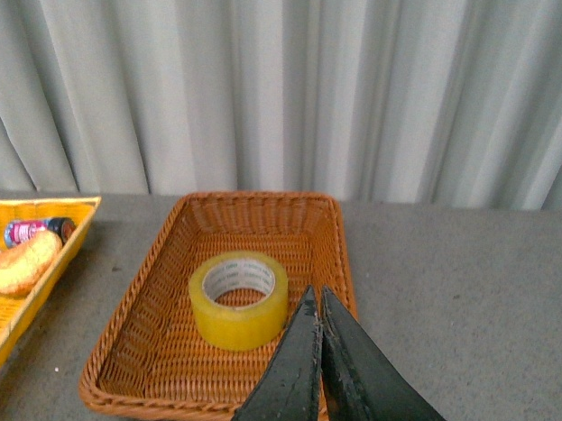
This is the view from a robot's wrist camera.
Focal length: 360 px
(1) Find the distance between the basket at (170, 236) and the camera. Measure in cm. Leave out the unit.
Solution: 48.9
(2) Between the tape at (238, 300) and the surface at (529, 79), how far is it? Measure in cm. Leave out the unit.
Solution: 53.6
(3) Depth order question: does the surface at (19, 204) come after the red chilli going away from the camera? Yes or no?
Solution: Not in the image
